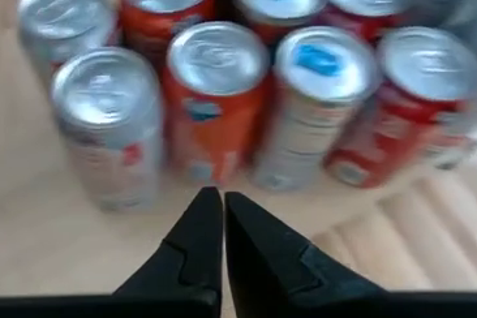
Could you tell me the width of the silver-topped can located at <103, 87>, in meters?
0.056 m
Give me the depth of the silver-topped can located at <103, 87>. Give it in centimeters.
22.9 cm
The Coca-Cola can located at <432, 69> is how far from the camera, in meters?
0.244 m
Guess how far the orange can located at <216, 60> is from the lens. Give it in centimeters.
24.4 cm
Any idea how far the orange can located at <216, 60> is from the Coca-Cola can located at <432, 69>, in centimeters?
12.5 cm
